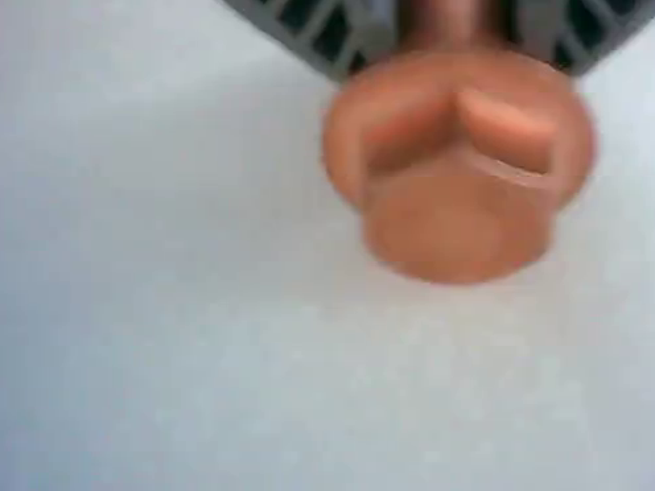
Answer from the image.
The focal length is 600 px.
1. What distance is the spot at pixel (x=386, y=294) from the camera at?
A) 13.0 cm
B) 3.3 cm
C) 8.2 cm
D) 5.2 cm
A)
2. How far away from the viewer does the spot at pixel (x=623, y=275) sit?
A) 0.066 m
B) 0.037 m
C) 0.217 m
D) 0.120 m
D)
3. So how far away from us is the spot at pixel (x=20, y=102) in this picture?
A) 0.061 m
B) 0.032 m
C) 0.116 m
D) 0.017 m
C)
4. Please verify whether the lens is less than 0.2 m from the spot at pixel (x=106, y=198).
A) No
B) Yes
B)
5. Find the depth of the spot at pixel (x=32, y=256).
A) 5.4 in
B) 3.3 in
A)
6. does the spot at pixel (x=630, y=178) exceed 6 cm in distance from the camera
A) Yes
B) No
A)
